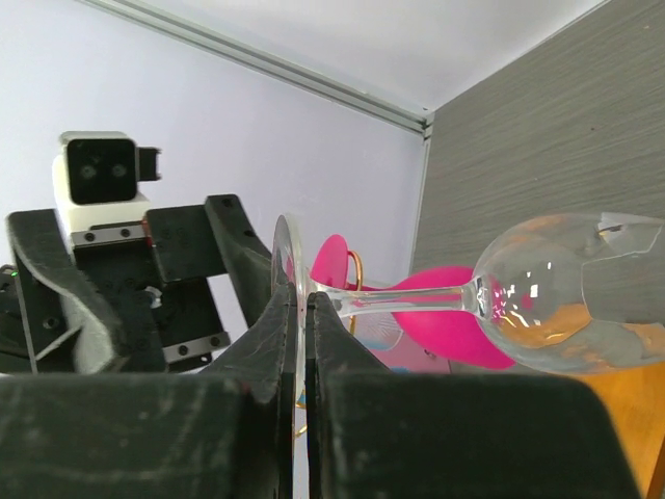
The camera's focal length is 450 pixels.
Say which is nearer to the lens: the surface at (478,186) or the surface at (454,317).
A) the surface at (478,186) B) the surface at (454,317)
B) the surface at (454,317)
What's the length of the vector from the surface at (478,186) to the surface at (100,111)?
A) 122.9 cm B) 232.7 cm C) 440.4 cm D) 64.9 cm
D) 64.9 cm
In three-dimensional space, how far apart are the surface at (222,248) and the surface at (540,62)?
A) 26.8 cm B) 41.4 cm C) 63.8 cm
C) 63.8 cm
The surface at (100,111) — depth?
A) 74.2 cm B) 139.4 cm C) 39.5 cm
A) 74.2 cm
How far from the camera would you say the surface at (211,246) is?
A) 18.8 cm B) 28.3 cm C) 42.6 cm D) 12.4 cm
B) 28.3 cm
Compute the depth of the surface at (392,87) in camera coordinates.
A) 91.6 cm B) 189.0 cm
A) 91.6 cm
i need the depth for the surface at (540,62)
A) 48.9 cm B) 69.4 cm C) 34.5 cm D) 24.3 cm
B) 69.4 cm
